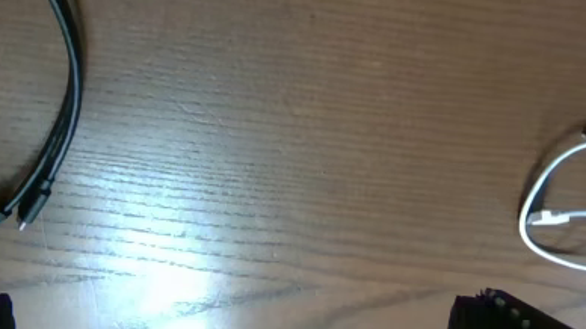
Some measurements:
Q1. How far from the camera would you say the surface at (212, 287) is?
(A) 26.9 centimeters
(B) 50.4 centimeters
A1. A

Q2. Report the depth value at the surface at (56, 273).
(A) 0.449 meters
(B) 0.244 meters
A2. B

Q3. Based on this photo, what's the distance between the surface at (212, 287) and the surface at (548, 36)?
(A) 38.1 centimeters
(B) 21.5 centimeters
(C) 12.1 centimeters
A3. B

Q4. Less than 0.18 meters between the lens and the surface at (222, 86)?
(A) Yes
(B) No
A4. B

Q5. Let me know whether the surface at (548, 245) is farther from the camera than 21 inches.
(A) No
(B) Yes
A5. A

